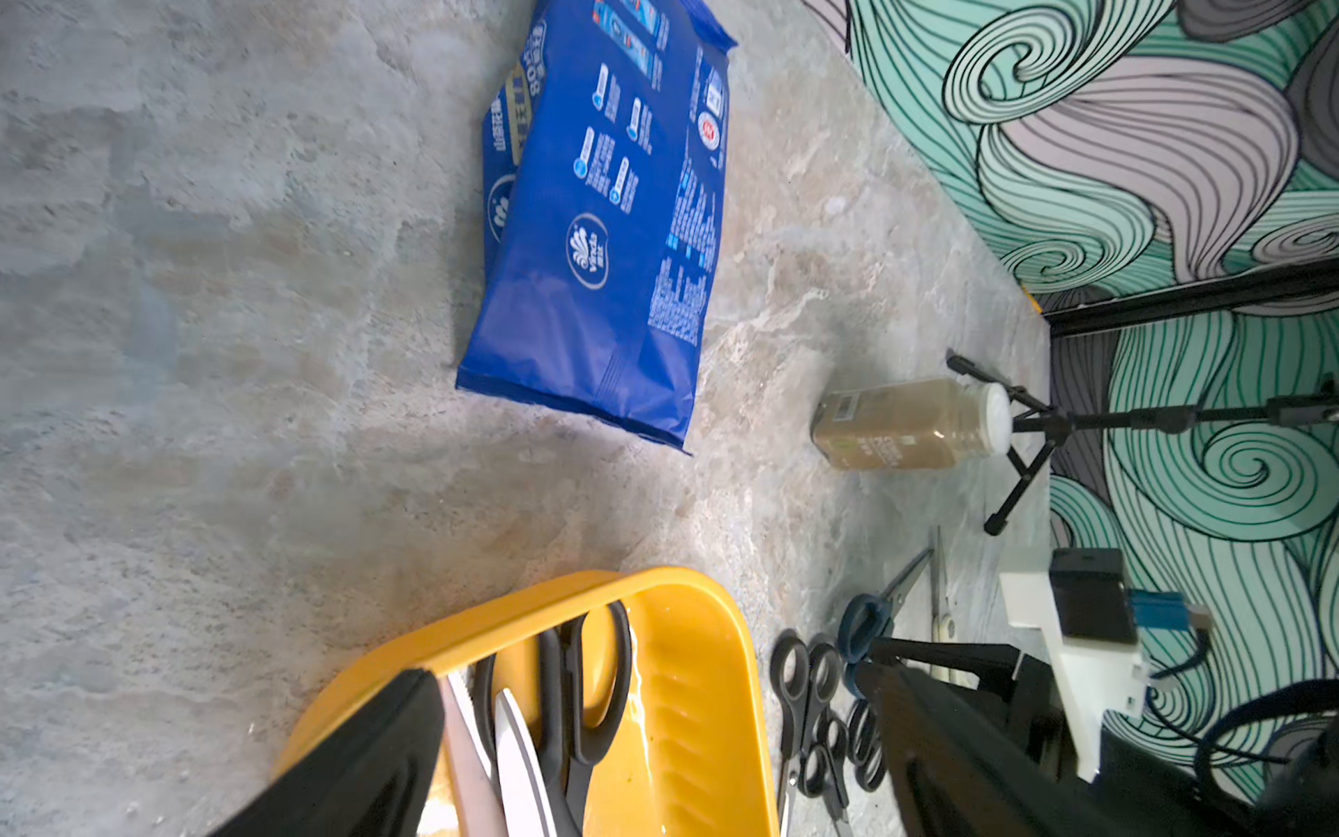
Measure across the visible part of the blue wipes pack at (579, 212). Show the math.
Real span ≈ 11.3 cm
Edge pixels: (485, 203), (720, 227)
Span in pixels = √((720 − 485)² + (227 − 203)²) = 236 px
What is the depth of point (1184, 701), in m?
0.605
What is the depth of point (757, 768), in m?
0.188
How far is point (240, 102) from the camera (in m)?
0.152
